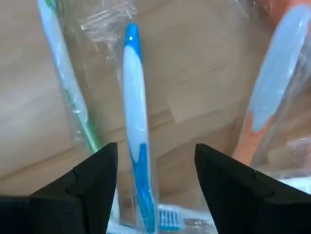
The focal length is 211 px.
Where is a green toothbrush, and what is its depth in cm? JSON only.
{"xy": [66, 84], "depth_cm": 11.5}
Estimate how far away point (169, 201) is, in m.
0.152
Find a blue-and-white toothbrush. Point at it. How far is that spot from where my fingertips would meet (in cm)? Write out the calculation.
Where the fingertips would meet: at (156, 155), depth ≈ 11.0 cm
Blue-and-white toothbrush: at (135, 117), depth ≈ 10.7 cm
Forward = object depth − fingertip depth = 10.7 − 11.0 = -0.3 cm
Right of the fingertips ≈ -1.1 cm
Down from the fingertips ≈ -2.0 cm
Total distance = √(forward² + right² + down²) = √((-0.3)² + (-1.1)² + (-2.0)²) = 2.3 cm
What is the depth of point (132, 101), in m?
0.105
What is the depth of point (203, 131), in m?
0.129
